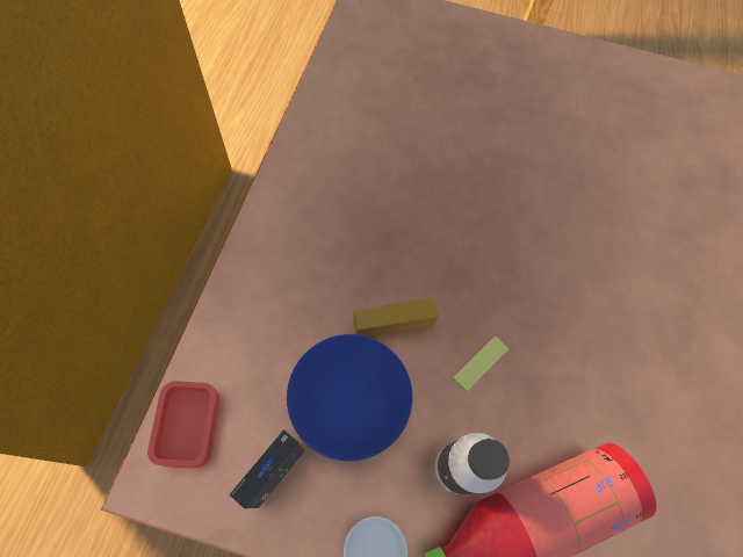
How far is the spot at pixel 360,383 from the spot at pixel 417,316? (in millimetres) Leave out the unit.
90

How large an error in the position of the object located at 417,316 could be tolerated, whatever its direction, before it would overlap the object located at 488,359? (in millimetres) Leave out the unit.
53

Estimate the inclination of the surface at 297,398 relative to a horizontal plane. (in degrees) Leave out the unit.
60

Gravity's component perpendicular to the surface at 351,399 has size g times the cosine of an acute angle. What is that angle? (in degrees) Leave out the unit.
0

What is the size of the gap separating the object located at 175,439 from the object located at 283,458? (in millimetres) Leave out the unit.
50

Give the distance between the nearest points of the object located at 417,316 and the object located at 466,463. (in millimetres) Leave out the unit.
123

